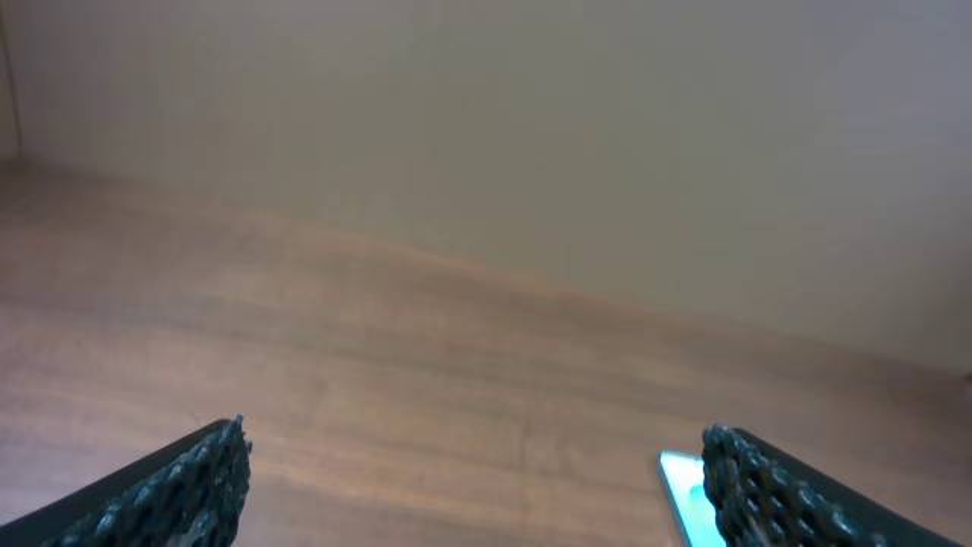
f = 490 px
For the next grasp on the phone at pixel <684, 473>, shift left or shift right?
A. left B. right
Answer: B
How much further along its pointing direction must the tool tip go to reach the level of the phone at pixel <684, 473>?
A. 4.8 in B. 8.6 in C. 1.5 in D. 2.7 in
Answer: B
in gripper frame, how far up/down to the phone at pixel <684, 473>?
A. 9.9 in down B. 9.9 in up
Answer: A
